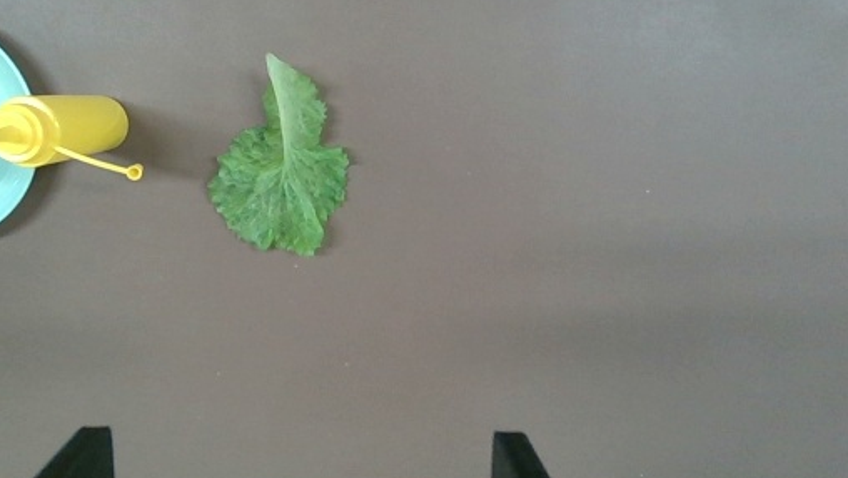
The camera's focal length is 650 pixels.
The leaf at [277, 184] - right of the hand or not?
no

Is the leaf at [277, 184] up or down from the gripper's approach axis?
up

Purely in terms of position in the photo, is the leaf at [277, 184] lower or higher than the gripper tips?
higher

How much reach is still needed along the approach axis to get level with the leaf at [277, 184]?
0.405 metres

